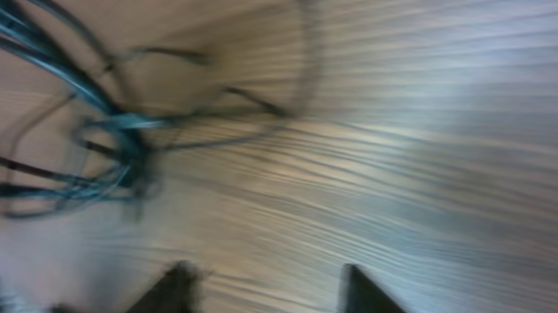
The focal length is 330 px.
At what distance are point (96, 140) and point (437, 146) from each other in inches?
16.27

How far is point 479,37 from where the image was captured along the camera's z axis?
0.662ft

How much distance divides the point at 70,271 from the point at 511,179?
2.021ft

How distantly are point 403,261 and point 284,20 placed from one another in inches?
8.34

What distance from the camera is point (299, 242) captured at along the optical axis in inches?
11.45

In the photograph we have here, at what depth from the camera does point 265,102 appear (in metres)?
0.287

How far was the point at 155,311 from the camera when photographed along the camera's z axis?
65 millimetres

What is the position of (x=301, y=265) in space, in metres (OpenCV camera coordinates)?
(0.020, 0.098, 0.293)

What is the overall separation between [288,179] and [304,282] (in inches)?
3.77

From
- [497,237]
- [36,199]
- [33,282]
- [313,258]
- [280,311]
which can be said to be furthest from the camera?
[33,282]

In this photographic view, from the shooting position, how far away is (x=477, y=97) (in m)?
0.207

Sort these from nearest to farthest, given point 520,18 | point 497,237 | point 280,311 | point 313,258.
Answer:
point 520,18 → point 497,237 → point 313,258 → point 280,311

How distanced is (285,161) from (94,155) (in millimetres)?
302

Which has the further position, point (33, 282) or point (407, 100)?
point (33, 282)

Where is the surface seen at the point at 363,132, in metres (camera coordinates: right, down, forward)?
(0.064, -0.018, 0.247)

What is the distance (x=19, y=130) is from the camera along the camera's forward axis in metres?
0.553

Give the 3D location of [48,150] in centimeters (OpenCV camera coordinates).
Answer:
(-36.5, -0.9, 50.7)

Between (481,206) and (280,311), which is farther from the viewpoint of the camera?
(280,311)

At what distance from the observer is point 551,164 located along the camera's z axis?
7.57 inches

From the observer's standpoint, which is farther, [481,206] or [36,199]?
[36,199]

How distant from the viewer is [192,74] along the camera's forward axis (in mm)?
327

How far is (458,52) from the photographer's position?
0.208 meters

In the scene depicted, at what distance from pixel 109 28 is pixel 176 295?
40.4 centimetres
